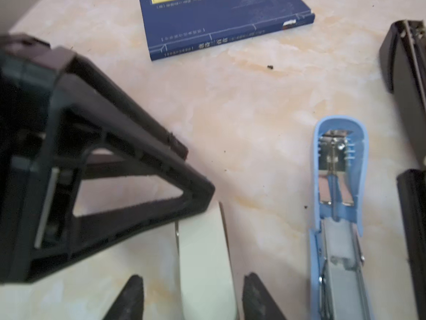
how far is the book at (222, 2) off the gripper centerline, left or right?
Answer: Right 1.6 inches.
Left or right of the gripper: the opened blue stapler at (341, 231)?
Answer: Right.
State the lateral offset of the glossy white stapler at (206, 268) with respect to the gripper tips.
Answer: Right 0.3 inches.
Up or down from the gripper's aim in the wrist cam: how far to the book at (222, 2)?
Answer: Up 3.9 inches.
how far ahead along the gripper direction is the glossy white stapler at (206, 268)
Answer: 0.4 inches.
